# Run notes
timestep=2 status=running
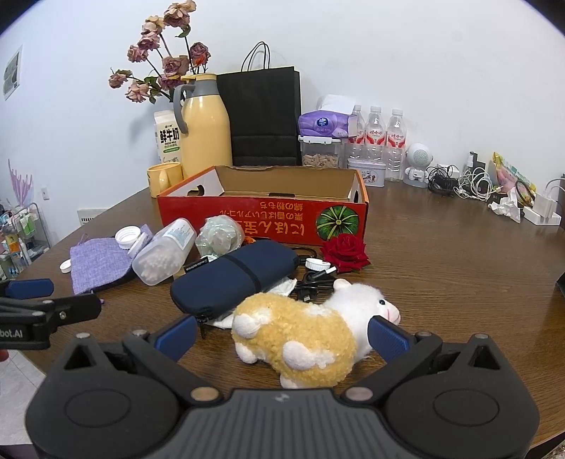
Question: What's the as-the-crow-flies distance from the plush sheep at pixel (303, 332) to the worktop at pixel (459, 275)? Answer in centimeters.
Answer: 26.8 cm.

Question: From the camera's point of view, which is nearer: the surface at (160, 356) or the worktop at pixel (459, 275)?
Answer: The surface at (160, 356).

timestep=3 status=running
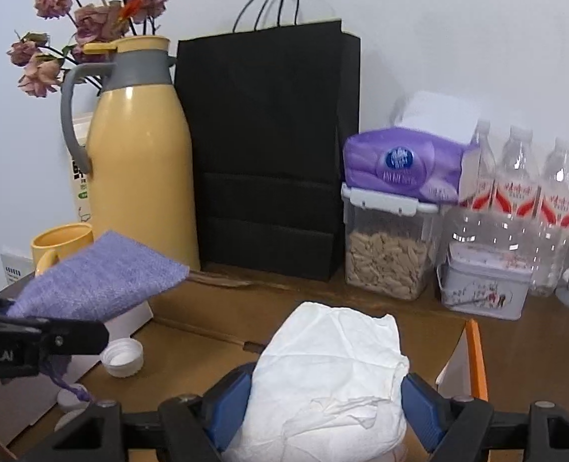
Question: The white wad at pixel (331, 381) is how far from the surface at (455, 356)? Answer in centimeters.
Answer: 17.3 cm.

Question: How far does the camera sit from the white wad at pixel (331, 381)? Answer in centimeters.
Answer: 12.1 cm.

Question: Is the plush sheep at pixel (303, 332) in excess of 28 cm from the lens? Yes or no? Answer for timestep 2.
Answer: No.

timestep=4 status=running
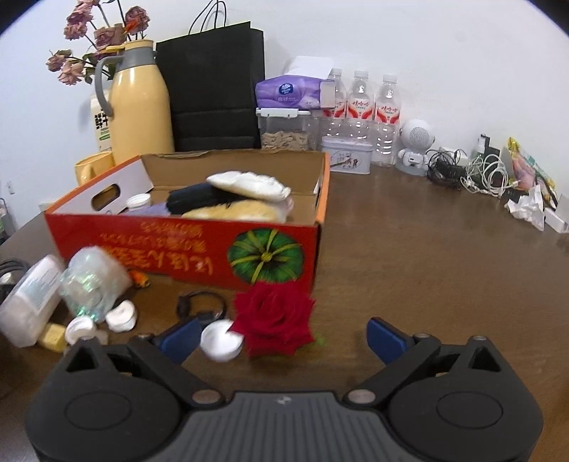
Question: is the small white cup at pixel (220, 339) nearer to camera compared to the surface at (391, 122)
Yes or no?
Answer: Yes.

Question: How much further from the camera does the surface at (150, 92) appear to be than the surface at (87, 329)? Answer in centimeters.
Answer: 22.1 cm.

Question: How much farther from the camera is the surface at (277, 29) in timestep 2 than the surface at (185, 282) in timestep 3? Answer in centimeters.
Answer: 25.1 cm.

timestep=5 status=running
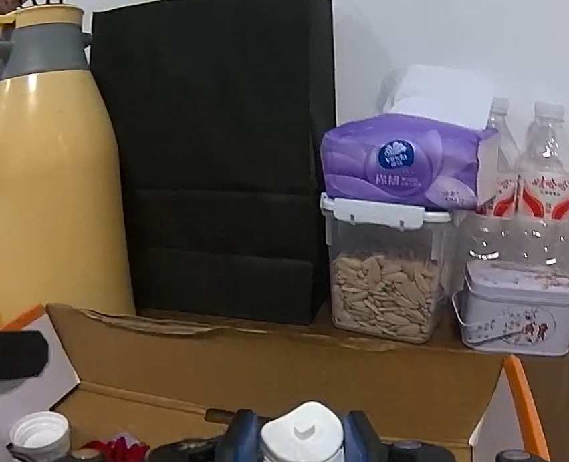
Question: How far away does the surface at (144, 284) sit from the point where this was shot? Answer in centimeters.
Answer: 52.0 cm.

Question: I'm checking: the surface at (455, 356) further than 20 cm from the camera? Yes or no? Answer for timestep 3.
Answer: Yes.

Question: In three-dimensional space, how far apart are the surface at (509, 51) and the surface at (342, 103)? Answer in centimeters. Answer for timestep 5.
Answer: 19.0 cm.

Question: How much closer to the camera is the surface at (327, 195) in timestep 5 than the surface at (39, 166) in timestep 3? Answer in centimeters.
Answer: 39.6 cm.

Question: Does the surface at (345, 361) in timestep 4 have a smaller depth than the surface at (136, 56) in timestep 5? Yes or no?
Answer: Yes.

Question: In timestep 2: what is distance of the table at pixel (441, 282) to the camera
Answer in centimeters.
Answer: 29.2 cm.

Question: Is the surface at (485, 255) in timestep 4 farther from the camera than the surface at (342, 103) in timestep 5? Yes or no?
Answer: No.

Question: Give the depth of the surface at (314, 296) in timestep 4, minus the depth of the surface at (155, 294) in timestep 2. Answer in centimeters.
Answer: -6.2 cm.

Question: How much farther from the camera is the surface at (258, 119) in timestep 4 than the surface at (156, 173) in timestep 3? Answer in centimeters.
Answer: 8.8 cm.

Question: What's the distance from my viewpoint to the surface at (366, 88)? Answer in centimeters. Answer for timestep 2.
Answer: 64.3 cm.

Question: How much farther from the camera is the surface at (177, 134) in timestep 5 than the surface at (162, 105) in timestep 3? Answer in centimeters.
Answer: 8.3 cm.

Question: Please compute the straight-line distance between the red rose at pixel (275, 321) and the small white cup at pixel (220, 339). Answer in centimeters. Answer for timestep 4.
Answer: 4.1 cm.

